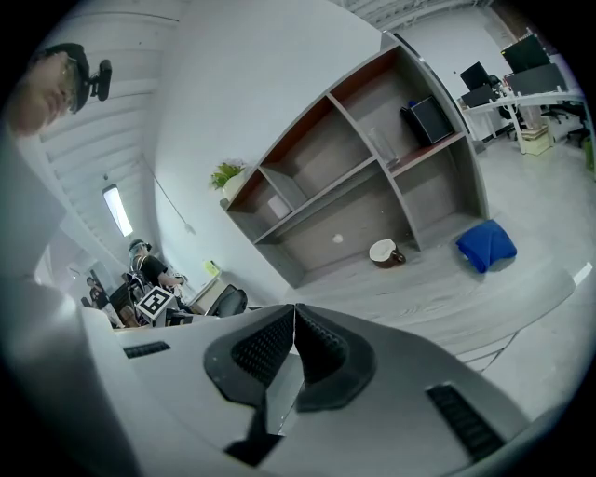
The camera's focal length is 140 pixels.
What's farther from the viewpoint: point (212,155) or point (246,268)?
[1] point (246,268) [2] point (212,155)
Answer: [1]
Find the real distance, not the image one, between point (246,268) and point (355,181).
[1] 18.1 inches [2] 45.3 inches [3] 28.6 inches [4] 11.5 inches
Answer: [2]
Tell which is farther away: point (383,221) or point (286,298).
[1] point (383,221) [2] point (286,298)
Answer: [2]
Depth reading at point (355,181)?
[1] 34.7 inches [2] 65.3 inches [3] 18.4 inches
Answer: [3]
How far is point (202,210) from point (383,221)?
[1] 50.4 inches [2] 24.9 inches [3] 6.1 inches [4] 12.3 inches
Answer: [1]
